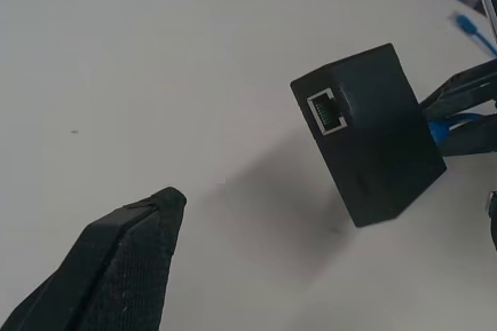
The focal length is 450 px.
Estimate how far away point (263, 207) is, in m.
0.21
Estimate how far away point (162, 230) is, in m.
0.09
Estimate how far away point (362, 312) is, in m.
0.19
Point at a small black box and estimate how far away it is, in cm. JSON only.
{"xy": [361, 110], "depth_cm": 15.5}
